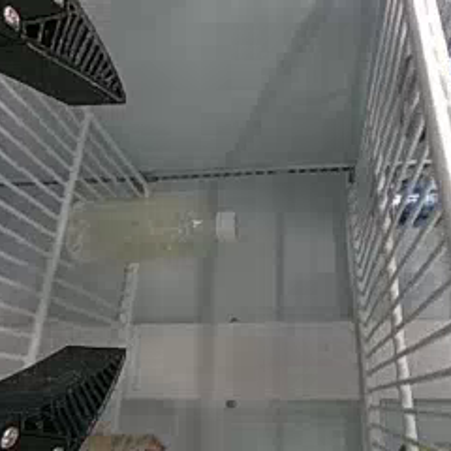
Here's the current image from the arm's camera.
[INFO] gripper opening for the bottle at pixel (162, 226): 2.2 inches
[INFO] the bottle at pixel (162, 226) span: 6.0 inches
